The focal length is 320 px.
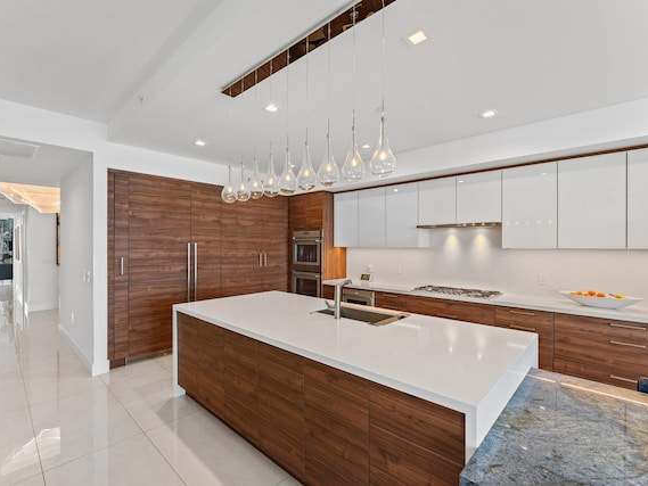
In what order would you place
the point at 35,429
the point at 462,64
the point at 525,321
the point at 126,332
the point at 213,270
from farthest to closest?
the point at 213,270 > the point at 126,332 > the point at 525,321 > the point at 35,429 > the point at 462,64

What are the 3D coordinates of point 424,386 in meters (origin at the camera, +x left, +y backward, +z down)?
(-0.39, -1.23, 0.56)

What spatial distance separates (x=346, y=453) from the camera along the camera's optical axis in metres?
1.54

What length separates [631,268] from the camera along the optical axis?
9.56ft

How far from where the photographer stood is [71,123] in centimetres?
325

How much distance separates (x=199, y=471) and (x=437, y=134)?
3520 mm

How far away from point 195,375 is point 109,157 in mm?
2605

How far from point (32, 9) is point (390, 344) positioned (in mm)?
2727

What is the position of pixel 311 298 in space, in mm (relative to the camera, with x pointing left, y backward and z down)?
(127, -3194, 562)

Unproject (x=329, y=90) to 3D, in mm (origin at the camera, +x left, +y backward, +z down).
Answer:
(-43, -2398, -1157)

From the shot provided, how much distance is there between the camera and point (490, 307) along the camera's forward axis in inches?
127

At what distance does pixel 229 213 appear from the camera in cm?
461

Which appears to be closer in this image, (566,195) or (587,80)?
(587,80)

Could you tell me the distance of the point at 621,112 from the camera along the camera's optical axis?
258 centimetres

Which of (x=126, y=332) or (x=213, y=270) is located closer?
(x=126, y=332)

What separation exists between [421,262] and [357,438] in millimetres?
3172

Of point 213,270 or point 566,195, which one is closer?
point 566,195

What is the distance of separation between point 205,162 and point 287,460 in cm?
378

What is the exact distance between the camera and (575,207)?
2984 mm

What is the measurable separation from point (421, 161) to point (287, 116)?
1768 mm

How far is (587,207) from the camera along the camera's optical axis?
293 centimetres

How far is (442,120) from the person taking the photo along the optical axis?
2951 mm

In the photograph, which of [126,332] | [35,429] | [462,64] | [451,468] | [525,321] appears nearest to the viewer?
[451,468]
